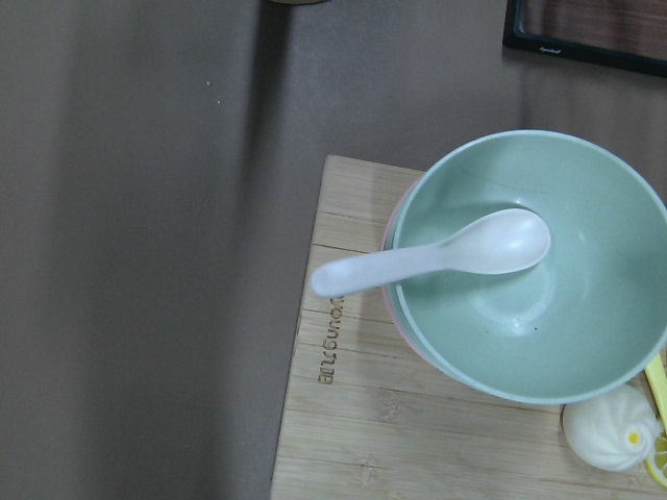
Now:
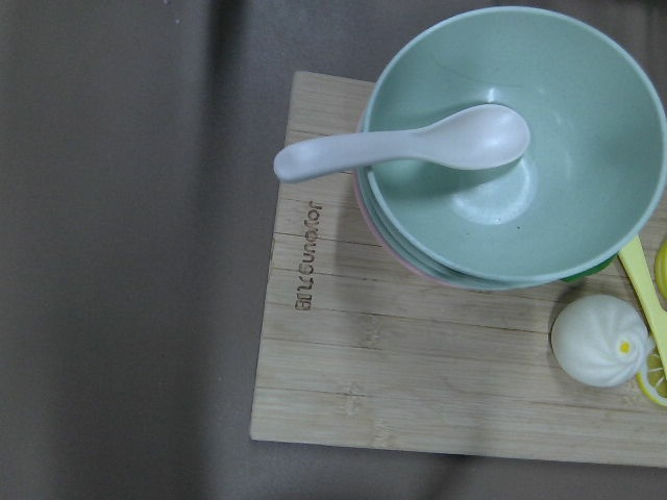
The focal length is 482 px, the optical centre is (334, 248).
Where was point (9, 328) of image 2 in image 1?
[50, 389]
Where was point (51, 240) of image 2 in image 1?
[92, 307]
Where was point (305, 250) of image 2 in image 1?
[330, 327]
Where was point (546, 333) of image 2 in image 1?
[557, 414]
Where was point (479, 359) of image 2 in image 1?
[492, 437]
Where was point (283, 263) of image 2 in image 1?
[309, 338]
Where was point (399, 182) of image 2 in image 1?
[422, 282]
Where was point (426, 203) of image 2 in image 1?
[449, 300]
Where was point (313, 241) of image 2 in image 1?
[337, 318]
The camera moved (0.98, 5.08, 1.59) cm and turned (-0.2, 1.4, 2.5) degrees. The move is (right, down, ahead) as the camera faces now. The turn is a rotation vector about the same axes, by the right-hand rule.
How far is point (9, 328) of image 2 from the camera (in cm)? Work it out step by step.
Match in image 1: (50, 389)
Lens distortion: small
With the camera's turn undone = (50, 389) rotated by (0.2, -1.4, -2.5) degrees = (41, 402)
Parallax in y = 402 − 328 = 74 px
Pixels from centre = 402 − 248 = 154 px
Depth = (focal length × move down − pixels from centre × move ahead) ÷ parallax = (482 × 5.08 − 154 × 1.59) ÷ 74 = (2448.56 − 244.86) ÷ 74 = 2203.7 ÷ 74 = 29.8 cm
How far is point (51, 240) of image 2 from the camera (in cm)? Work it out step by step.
Match in image 1: (92, 307)
Lens distortion: small
With the camera's turn undone = (92, 307) rotated by (0.2, -1.4, -2.5) degrees = (80, 317)
Parallax in y = 317 − 240 = 77 px
Pixels from centre = 317 − 248 = 69 px
Depth = (focal length × move down − pixels from centre × move ahead) ÷ parallax = (482 × 5.08 − 69 × 1.59) ÷ 77 = (2448.56 − 109.71) ÷ 77 = 2338.85 ÷ 77 = 30.4 cm
